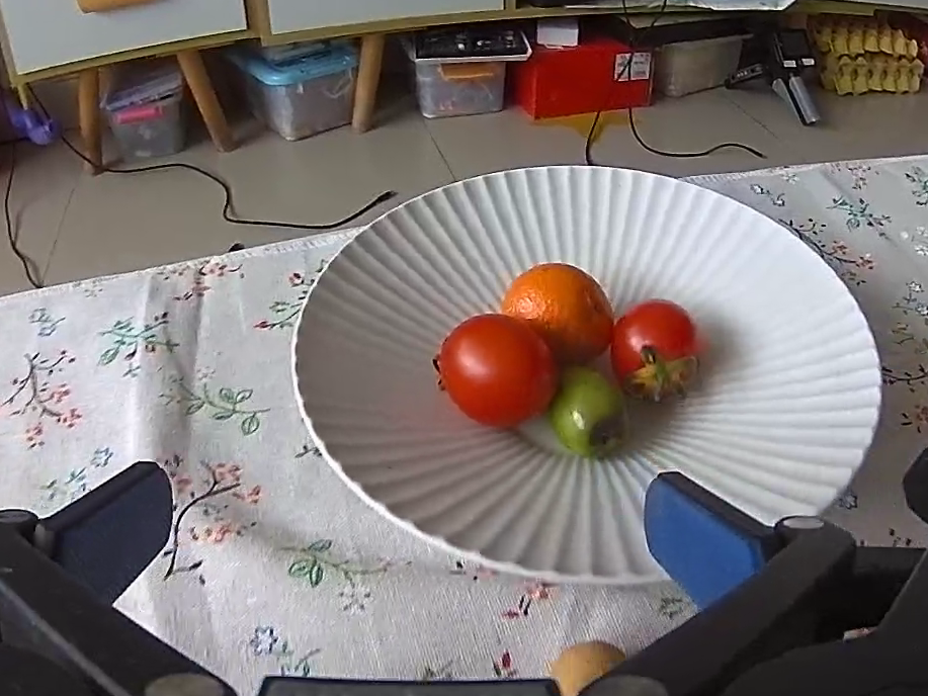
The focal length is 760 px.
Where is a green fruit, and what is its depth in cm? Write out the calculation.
Position in the image: (589, 414)
Edge pixels: (574, 454), (603, 374)
Size in pixels = √((603 - 574)² + (454 - 374)²) = 85 px
Actual size ≈ 2.9 cm
Distance from the camera = focal length · actual size / size in pixels = 760 · 2.9 / 85 = 25.9 cm
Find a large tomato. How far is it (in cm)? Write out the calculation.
Position in the image: (498, 370)
Edge pixels: (460, 324), (535, 417)
Size in pixels = √((535 - 460)² + (417 - 324)²) = 119 px
Actual size ≈ 4.1 cm
Distance from the camera = focal length · actual size / size in pixels = 760 · 4.1 / 119 = 26.2 cm
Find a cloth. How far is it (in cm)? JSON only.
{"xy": [27, 399], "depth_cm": 30.3}
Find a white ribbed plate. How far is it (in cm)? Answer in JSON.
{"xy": [736, 297], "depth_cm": 29.0}
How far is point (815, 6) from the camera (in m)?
1.18
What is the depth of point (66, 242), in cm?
100.8
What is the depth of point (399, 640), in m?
0.21
